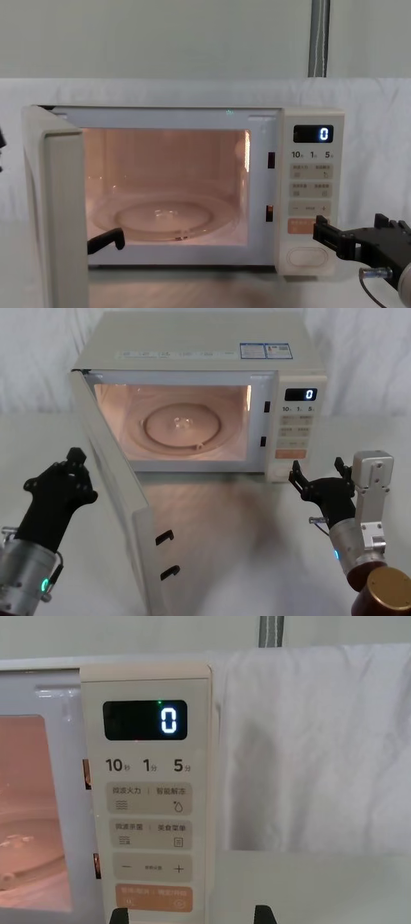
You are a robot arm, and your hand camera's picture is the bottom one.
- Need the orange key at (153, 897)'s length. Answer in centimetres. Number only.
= 5.9
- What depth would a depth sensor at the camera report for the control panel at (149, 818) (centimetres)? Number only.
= 21.9
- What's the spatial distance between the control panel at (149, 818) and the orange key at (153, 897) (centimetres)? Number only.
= 6.5
